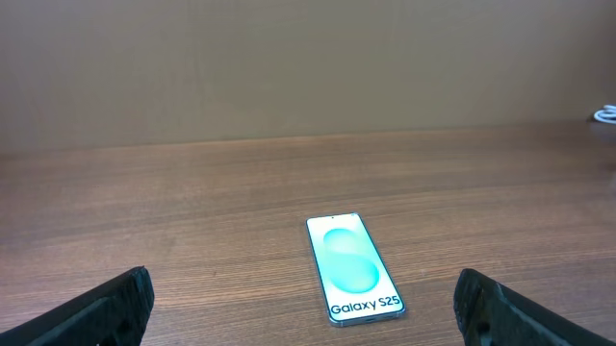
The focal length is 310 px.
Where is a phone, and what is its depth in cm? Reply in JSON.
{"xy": [364, 301], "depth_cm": 28.6}
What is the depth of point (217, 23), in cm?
51.7
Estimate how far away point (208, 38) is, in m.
0.527
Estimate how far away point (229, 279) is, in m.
0.318
